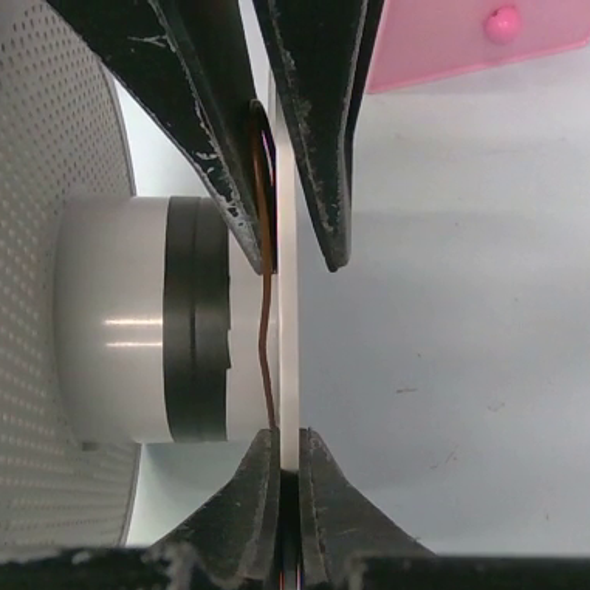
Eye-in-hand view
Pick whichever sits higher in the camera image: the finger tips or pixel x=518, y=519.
The finger tips.
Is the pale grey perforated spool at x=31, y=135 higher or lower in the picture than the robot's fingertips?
Higher.
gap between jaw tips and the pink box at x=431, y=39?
Roughly 27.8 centimetres.
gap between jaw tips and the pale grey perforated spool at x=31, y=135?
Roughly 9.6 centimetres.
